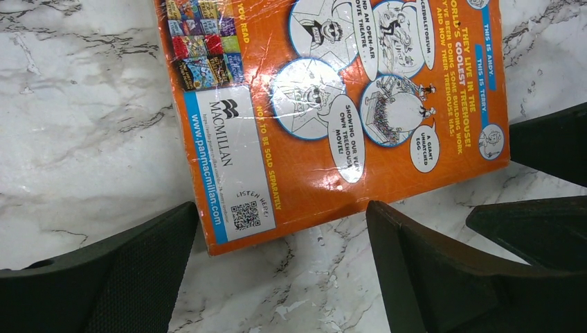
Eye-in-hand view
Please compute the straight-line distance between the surface at (388, 268) and the surface at (92, 90). [meters] -> 0.151
How much distance separates the camera from the surface at (92, 90)? [meters] -> 0.136
Quick check: how far is the surface at (53, 190) from the surface at (93, 230)? [meters] -> 0.024
